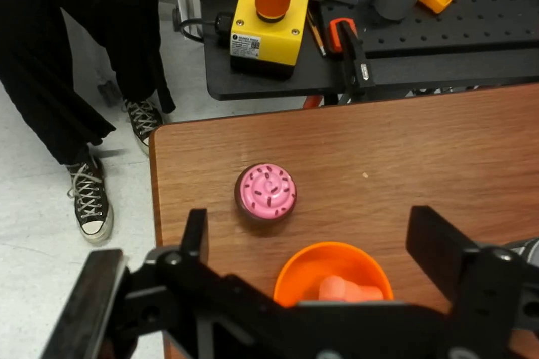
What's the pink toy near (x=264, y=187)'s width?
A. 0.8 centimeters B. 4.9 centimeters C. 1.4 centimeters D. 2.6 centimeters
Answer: B.
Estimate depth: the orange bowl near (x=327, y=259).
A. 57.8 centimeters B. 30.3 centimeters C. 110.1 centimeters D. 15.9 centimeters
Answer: B.
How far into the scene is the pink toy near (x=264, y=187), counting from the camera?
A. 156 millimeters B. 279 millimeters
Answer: B.
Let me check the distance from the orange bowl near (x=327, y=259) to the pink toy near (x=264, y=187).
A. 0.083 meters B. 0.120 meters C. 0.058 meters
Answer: A.
